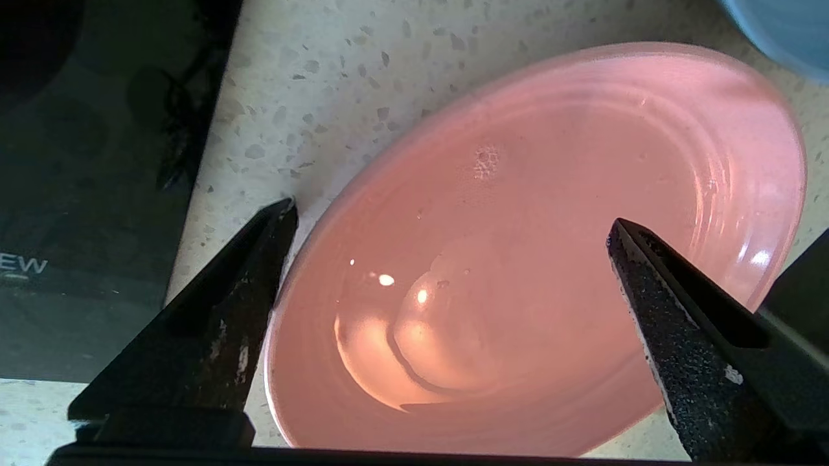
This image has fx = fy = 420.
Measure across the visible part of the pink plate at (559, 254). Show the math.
Actual span ≈ 19.3 cm
Edge pixels: (274, 418), (793, 121)
Span in pixels = √((793 - 274)² + (418 - 121)²) = 598 px
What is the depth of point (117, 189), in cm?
10.7
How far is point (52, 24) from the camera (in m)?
0.087
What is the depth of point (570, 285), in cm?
17.5
